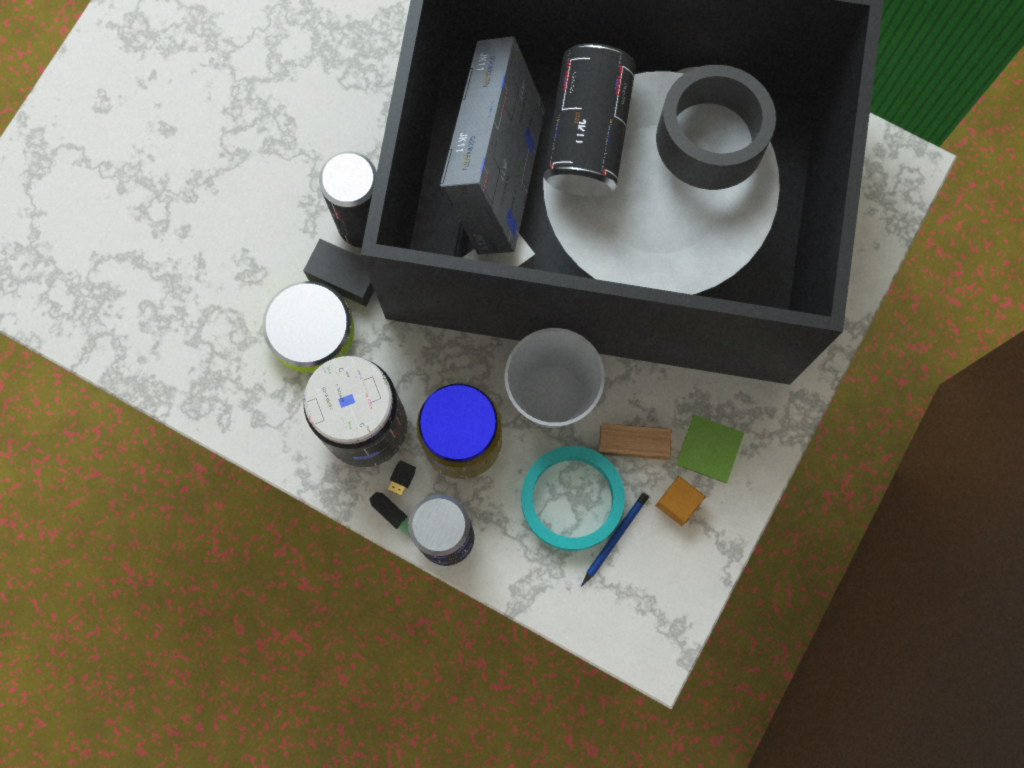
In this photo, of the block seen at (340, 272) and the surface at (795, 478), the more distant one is the surface at (795, 478).
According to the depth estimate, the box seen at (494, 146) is 4.0 ft from the camera.
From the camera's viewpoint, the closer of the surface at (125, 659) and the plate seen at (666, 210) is the plate seen at (666, 210).
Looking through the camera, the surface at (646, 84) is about 4.1 ft away.
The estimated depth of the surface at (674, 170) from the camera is 4.0 ft.
